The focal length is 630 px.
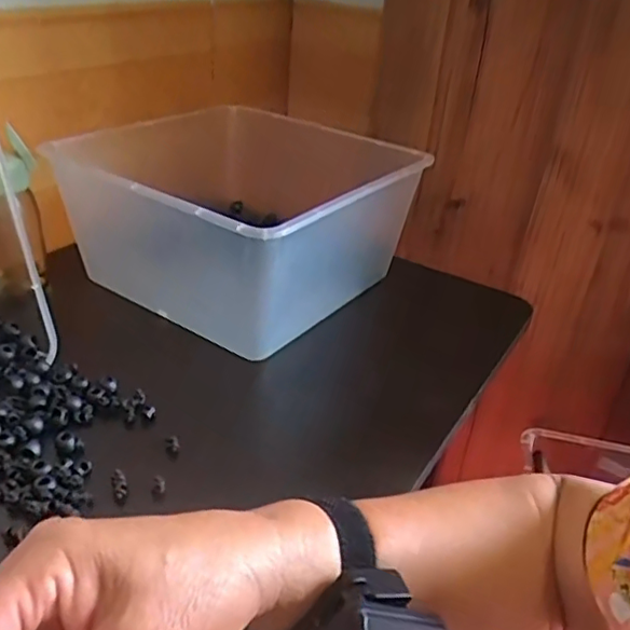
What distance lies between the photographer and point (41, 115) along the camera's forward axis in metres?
0.658

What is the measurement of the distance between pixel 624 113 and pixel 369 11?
0.314 m

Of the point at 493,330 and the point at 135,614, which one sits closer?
the point at 135,614

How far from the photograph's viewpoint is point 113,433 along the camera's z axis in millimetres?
486

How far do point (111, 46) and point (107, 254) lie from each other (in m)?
0.254

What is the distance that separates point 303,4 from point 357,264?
17.42 inches

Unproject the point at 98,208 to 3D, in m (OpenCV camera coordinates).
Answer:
(-0.200, -0.098, 0.584)

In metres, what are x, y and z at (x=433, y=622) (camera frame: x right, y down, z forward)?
(0.052, 0.135, 0.277)

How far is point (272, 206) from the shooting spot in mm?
851

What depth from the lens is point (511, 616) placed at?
320 mm

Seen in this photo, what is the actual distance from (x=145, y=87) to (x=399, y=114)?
32.1 cm

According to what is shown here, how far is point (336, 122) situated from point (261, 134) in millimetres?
227

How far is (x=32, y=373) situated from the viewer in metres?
0.511

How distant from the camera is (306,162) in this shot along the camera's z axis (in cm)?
78.2

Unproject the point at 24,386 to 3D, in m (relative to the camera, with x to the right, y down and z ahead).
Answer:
(-0.230, 0.057, 0.499)

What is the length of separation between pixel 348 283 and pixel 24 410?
0.344 m

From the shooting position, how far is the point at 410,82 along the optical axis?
75.9 cm

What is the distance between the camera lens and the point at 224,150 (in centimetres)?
82.4

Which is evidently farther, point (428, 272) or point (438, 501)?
point (428, 272)

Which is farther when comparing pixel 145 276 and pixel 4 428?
pixel 145 276

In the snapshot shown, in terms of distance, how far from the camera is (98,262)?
0.638m

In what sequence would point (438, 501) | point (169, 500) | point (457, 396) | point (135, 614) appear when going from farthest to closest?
point (457, 396), point (169, 500), point (438, 501), point (135, 614)

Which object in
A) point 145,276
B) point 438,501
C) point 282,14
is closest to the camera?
point 438,501
